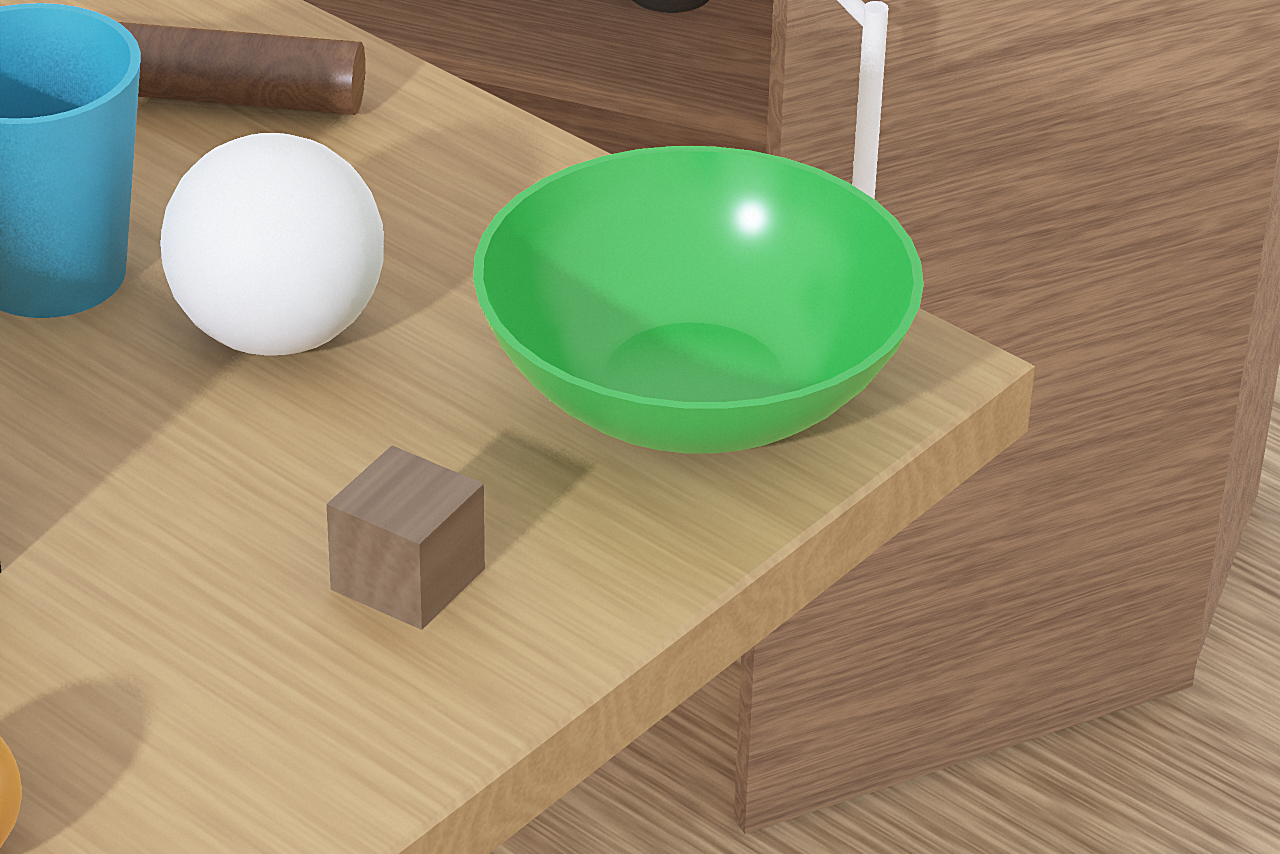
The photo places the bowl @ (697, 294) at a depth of 107.8 centimeters.
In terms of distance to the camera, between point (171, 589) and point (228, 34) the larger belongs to point (228, 34).
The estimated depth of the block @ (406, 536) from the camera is 94.4 centimeters.
